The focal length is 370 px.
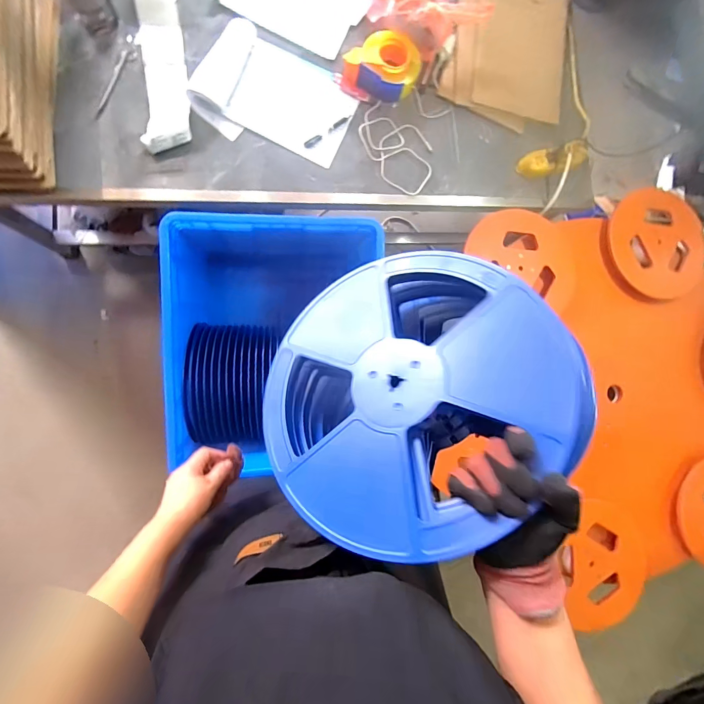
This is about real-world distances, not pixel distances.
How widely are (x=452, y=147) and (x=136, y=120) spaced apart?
73.1cm

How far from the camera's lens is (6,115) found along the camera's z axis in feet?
2.068

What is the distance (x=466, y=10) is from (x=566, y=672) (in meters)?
1.182

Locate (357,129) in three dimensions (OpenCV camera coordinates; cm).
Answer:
(1.3, -52.8, 87.4)

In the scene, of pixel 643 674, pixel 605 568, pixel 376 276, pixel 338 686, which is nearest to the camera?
pixel 338 686

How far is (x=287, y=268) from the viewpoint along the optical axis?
119.7cm

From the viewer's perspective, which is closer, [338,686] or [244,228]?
[338,686]

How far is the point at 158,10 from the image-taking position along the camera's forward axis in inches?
32.11

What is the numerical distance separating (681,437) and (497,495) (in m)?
0.919

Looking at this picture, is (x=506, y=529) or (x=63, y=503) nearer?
(x=506, y=529)

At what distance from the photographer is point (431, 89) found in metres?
0.917

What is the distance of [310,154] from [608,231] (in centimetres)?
75.4

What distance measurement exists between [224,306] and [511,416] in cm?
104.3

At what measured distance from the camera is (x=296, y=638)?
0.229 m

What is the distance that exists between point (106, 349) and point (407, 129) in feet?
3.754

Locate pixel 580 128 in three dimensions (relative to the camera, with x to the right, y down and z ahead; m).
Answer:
(0.591, -0.578, 0.950)

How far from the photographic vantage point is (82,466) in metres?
1.417

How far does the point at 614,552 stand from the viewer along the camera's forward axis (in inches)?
32.53

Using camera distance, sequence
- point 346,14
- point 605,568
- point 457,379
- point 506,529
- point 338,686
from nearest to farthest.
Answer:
point 338,686
point 506,529
point 457,379
point 605,568
point 346,14

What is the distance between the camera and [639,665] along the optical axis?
4.417ft

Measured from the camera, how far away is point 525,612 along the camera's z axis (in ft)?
1.017

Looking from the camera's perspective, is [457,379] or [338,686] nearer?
[338,686]

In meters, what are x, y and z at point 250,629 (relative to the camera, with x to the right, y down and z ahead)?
(-0.066, 0.179, 0.237)
